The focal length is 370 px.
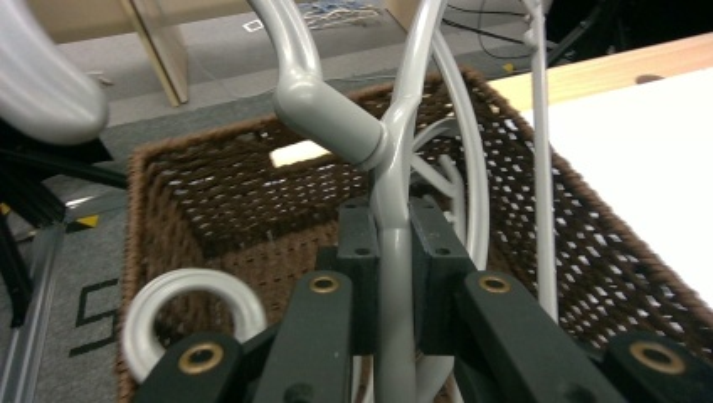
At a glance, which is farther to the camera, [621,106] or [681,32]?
[681,32]

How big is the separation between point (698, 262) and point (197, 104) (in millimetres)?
1842

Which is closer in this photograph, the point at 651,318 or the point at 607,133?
the point at 651,318

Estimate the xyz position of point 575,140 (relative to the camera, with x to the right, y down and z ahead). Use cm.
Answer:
(25.2, -7.1, 41.6)

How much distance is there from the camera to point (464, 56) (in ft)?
6.00

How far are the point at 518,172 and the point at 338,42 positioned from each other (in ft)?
6.47

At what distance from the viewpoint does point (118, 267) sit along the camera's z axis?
3.802 ft

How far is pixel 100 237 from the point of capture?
1233 millimetres

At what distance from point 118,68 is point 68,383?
163.3cm

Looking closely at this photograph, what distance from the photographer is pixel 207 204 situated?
0.30 meters

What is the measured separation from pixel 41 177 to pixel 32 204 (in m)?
0.09

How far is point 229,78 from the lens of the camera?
1872 millimetres

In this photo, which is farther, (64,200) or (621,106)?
(64,200)

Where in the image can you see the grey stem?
[390, 177]

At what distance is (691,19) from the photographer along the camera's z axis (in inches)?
47.24

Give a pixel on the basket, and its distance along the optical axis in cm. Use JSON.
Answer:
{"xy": [209, 143], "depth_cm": 25.9}

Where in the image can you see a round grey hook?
(189, 291)

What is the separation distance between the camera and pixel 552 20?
1.52 meters

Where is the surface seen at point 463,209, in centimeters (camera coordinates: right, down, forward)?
(8.5, 0.6, 29.1)

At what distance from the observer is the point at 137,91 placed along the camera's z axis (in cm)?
180.7
